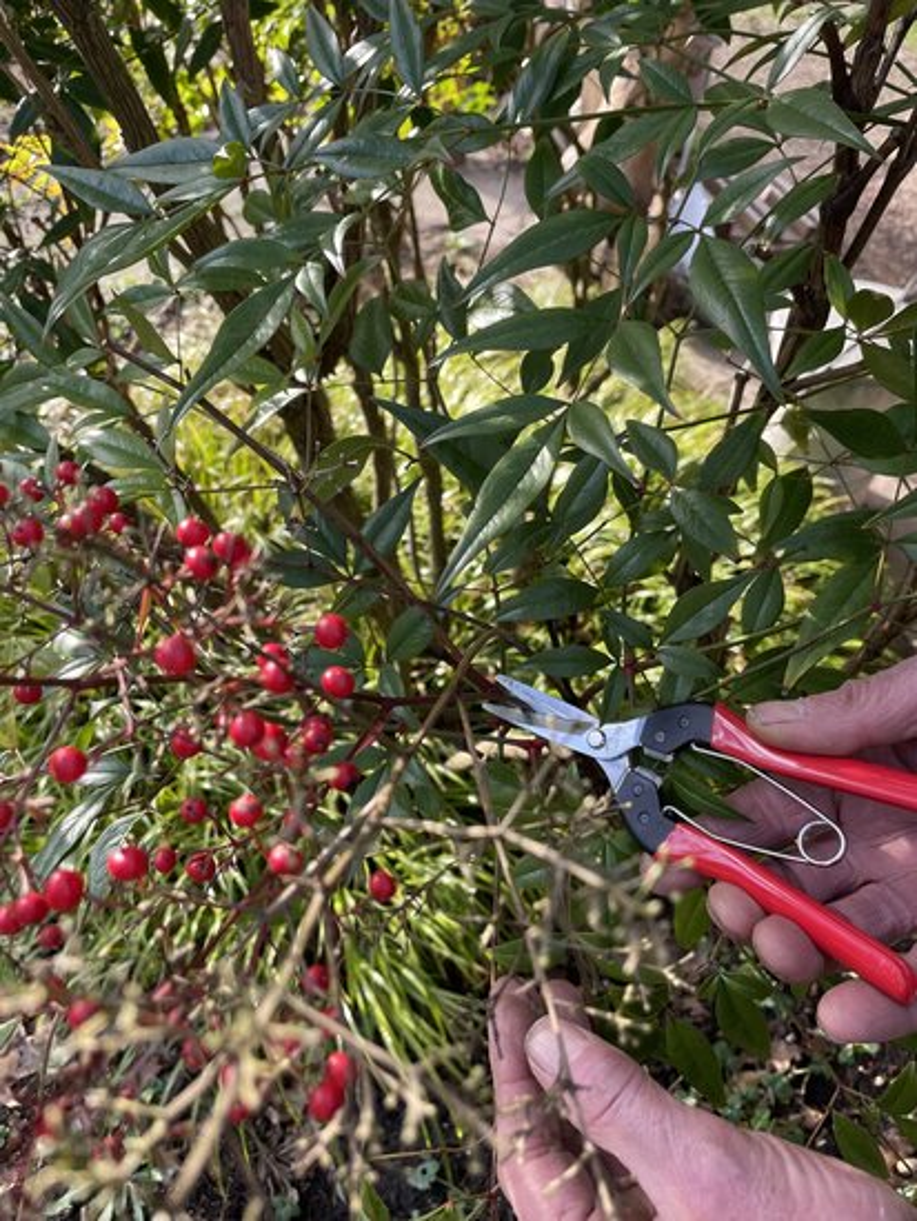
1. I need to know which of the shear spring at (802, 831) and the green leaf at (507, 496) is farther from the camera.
the shear spring
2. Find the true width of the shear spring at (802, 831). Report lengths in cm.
2.5 centimetres
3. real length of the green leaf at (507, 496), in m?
0.057 metres
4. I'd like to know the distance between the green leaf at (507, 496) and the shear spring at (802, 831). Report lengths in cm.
17.3 centimetres
